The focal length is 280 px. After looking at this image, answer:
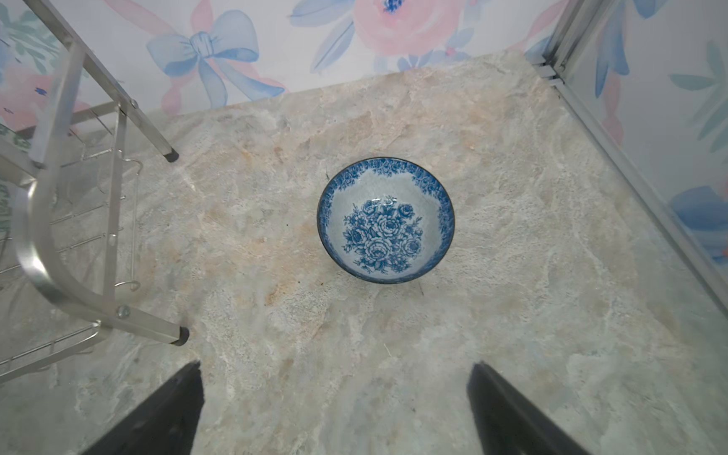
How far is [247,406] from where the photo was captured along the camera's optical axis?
0.233 metres

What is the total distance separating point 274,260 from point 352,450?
16.9 centimetres

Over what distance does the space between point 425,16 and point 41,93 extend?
1.766 ft

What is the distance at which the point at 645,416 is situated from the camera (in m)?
0.234

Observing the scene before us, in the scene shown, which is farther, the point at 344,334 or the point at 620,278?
the point at 620,278

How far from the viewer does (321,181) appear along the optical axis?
0.336 meters

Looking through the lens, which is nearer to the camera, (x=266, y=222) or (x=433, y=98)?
(x=266, y=222)

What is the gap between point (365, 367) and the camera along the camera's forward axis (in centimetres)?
24.7

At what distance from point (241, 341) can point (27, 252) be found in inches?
6.41

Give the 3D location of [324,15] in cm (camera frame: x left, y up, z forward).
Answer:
(5.2, 25.5, 35.0)

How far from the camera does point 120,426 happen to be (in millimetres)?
64

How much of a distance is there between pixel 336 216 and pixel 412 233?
0.255ft

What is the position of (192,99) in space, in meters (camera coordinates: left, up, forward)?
(0.261, 0.183, 0.400)

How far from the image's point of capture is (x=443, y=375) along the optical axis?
0.244 m

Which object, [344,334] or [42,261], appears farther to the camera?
[344,334]

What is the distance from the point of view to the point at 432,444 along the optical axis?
0.224 meters

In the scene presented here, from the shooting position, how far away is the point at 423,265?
0.813ft
